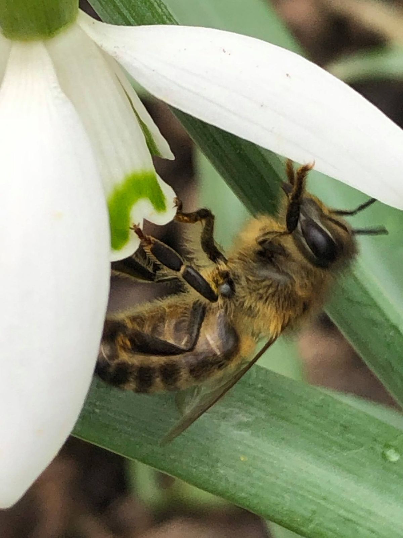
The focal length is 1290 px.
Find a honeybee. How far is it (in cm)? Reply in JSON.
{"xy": [227, 298], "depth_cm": 5.7}
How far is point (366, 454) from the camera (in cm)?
5.4
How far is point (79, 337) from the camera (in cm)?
4.1
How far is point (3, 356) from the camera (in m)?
0.040
